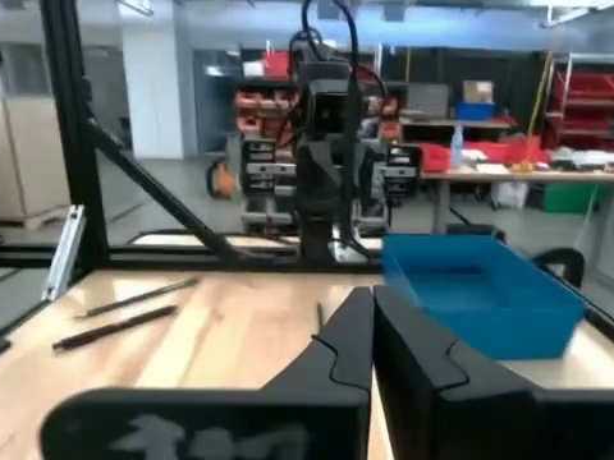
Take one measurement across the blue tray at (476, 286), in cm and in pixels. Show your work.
Real size ≈ 27.6 cm
Edges: (405, 235), (564, 349)
Apparent size = √((564 − 405)² + (349 − 235)²) = 196 px
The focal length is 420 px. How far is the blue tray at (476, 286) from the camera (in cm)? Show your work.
Distance from the camera = focal length × real size ÷ apparent size = 420 × 27.6 ÷ 196 = 59.1 cm
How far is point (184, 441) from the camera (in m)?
0.036
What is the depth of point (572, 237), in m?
3.473
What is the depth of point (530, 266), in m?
0.560
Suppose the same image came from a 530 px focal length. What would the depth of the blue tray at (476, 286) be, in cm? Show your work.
Distance from the camera = focal length × real size ÷ apparent size = 530 × 27.6 ÷ 196 = 74.6 cm
